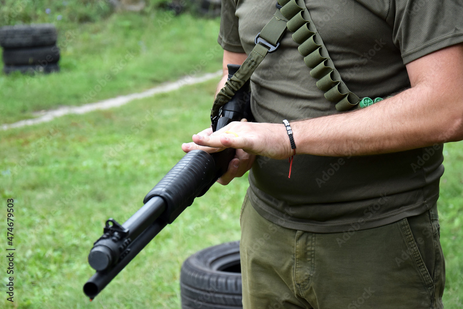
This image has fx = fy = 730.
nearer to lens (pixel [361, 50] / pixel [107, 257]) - Pixel [107, 257].
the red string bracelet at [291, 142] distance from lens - 145 cm.
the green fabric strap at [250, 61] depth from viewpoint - 159 cm.
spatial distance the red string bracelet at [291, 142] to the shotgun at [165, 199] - 28 cm.
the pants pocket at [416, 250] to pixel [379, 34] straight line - 46 cm.
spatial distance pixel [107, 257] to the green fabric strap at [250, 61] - 56 cm.
